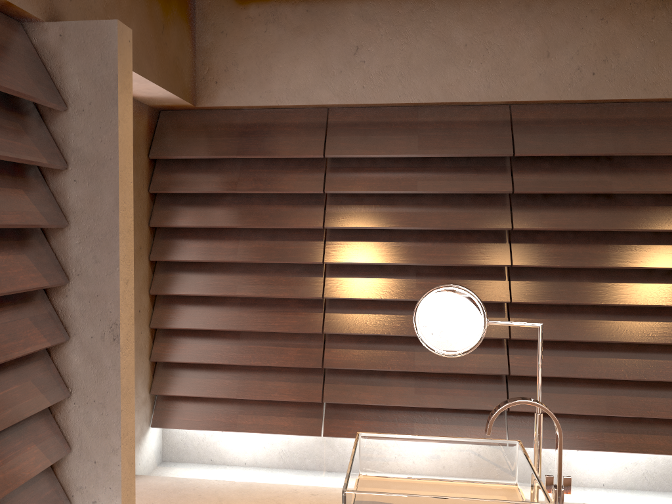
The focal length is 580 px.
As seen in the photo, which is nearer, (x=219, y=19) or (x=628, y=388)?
(x=628, y=388)

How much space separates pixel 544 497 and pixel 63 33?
1921mm

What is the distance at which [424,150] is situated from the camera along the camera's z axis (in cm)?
304

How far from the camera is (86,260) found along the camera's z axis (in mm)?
1924

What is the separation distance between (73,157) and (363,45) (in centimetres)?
176

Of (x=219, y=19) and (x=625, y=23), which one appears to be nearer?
(x=625, y=23)

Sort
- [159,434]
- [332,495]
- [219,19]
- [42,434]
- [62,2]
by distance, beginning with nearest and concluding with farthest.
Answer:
[42,434] → [62,2] → [332,495] → [219,19] → [159,434]

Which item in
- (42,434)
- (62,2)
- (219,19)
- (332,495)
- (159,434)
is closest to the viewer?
(42,434)

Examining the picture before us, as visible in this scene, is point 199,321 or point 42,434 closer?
point 42,434

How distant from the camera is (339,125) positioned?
3176 mm

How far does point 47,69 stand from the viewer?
1912 mm

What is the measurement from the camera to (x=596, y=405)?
118 inches

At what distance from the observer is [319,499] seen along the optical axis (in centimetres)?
286

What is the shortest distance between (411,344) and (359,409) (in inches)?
18.2

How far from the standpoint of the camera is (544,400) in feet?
9.95

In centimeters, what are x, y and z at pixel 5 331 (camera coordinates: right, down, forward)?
(-95, 23, 168)

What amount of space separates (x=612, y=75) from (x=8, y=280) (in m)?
2.86

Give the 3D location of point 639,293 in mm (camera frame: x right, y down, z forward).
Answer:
(1540, 212, 2954)

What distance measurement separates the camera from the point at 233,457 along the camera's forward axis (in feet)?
11.2

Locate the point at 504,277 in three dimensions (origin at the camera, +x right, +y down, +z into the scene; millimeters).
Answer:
(888, 137, 3070)

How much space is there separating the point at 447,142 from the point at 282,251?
1.05m

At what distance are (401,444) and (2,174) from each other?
1.38 meters

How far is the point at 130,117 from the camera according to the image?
6.48 feet
